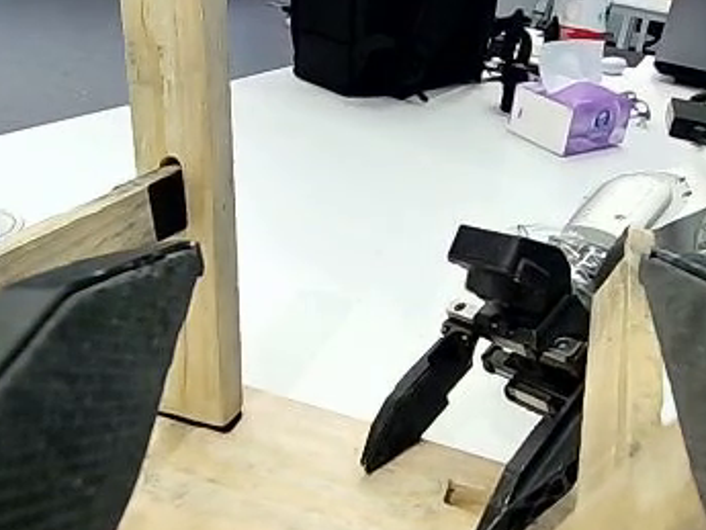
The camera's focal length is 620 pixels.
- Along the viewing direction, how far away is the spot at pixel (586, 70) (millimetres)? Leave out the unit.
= 689
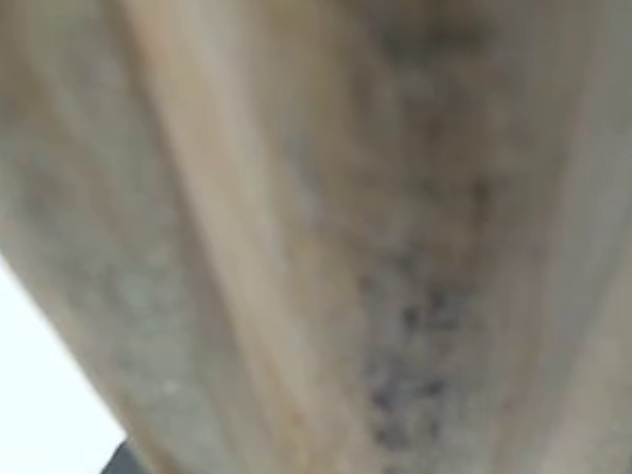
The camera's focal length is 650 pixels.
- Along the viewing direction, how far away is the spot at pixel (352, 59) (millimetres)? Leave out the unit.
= 40
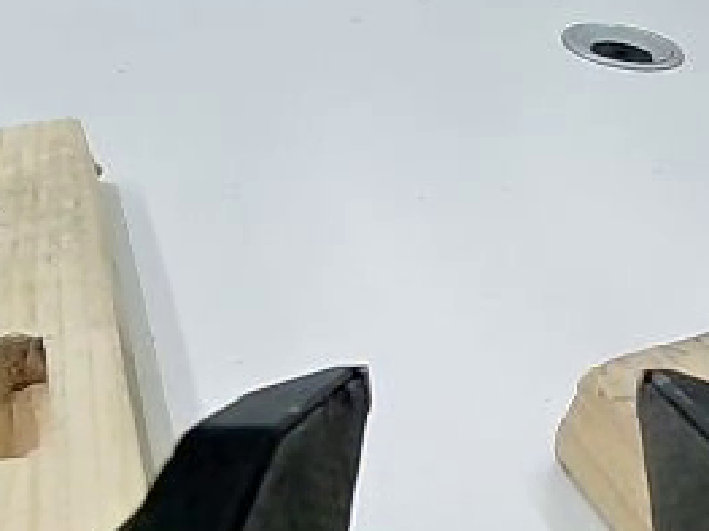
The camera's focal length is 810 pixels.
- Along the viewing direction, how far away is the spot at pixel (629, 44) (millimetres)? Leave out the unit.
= 387
